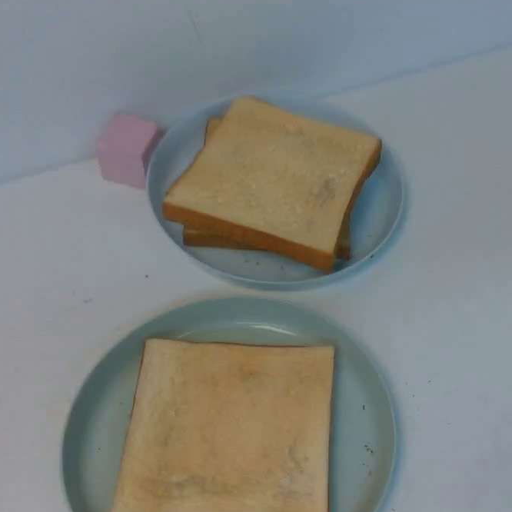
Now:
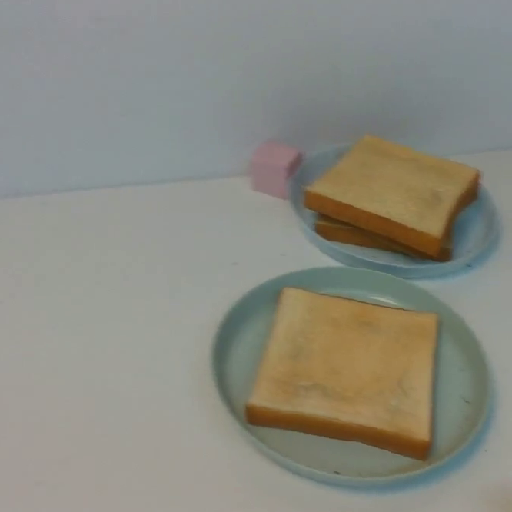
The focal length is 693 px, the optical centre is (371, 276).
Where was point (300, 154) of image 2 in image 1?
[158, 131]
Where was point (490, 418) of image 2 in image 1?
[400, 467]
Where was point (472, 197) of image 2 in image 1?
[373, 166]
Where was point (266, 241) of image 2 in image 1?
[128, 255]
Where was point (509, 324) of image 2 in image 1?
[418, 331]
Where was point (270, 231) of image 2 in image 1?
[132, 238]
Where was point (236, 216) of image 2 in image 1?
[89, 221]
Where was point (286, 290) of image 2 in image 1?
[151, 342]
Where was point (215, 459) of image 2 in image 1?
out of view
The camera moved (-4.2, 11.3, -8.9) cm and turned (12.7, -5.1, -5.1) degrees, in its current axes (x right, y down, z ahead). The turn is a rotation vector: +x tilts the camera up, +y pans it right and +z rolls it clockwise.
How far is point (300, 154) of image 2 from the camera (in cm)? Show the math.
In image 1: (158, 131)
Lens distortion: small
Without the rotation = (158, 131) rotated by (-12.7, 5.1, 5.1) degrees = (234, 273)
Shift in y = 273 − 154 = 119 px
Pixels from centre = 273 − 276 = -3 px
Depth = (focal length × move down − pixels from centre × move ahead) ÷ shift = (693 × 11.3 − (-3) × (-8.9)) ÷ 119 = (7830.9 − 26.7) ÷ 119 = 7804.2 ÷ 119 = 65.6 cm
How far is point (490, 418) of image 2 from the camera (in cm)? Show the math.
In image 1: (400, 467)
Lens distortion: small
Without the rotation = (400, 467) rotated by (-12.7, 5.1, 5.1) degrees = (442, 653)
Shift in y = 653 − 418 = 235 px
Pixels from centre = 653 − 276 = 377 px
Depth = (focal length × move down − pixels from centre × move ahead) ÷ shift = (693 × 11.3 − 377 × (-8.9)) ÷ 235 = (7830.9 − (-3355.3)) ÷ 235 = 11186.2 ÷ 235 = 47.6 cm
